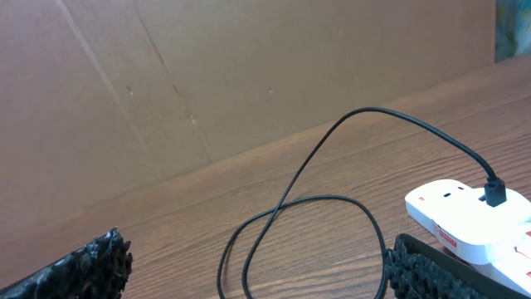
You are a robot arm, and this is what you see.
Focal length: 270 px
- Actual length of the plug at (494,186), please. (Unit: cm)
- Probably 2.3 centimetres.
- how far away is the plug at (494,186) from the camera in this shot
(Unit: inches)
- Depth: 8.4 inches.
